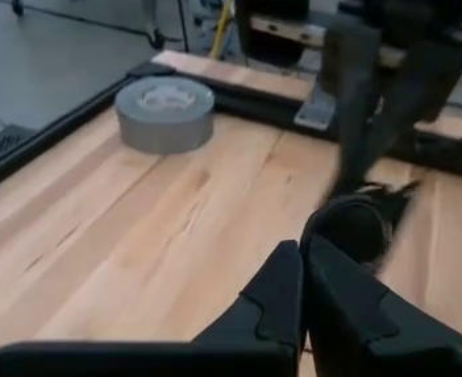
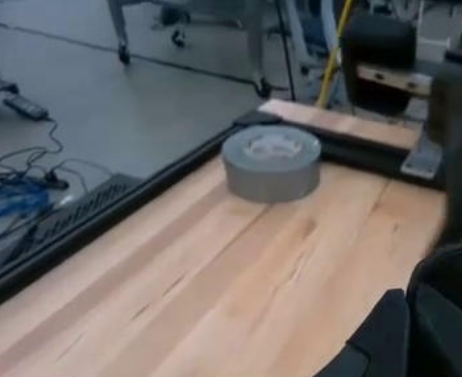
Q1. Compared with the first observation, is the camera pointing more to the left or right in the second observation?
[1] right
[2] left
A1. 2

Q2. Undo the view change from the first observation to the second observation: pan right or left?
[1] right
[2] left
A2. 1

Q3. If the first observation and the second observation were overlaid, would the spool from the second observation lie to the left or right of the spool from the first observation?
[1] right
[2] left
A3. 1

